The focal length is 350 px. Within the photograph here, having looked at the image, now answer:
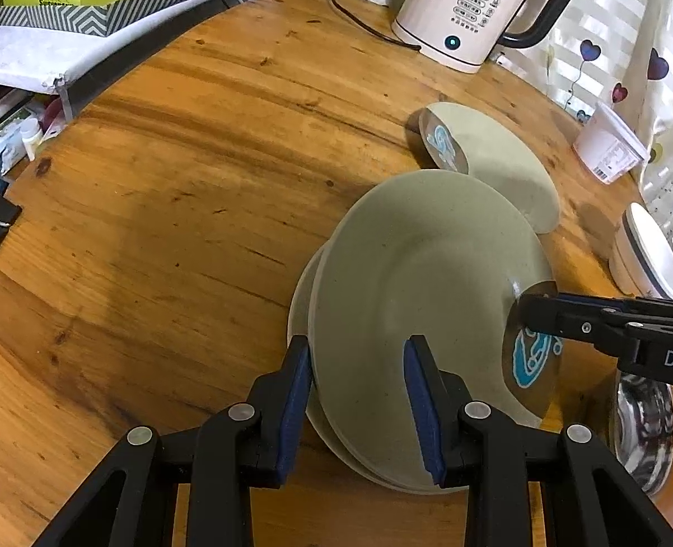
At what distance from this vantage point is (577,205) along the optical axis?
0.318 m

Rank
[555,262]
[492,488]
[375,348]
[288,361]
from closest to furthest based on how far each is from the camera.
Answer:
[492,488] → [288,361] → [375,348] → [555,262]

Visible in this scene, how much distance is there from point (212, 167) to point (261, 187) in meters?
0.034

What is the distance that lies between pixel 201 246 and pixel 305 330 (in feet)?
0.238

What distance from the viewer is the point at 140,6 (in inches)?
9.47

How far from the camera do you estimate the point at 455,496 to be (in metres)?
0.140

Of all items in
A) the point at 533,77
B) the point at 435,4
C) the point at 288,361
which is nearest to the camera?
the point at 288,361

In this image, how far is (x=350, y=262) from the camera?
0.132 meters

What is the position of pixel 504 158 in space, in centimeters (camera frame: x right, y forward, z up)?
(15.7, 28.2, 10.8)

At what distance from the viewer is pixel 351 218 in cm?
13.2

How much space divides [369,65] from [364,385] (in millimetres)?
319

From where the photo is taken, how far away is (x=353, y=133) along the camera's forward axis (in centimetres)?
24.3

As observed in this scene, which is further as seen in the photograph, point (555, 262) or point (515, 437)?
point (555, 262)

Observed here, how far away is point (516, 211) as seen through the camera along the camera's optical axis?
0.552 feet

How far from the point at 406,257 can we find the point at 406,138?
0.150m

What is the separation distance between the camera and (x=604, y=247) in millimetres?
300

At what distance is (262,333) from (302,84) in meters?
0.212

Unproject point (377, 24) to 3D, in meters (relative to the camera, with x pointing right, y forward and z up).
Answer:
(0.054, 0.396, 0.356)

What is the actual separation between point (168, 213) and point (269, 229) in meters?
0.057

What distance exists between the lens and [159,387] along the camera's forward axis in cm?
12.9

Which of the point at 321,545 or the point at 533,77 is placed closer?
the point at 321,545

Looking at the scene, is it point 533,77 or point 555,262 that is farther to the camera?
point 533,77

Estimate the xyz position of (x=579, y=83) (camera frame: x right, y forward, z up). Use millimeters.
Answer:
(489, 485, 382)
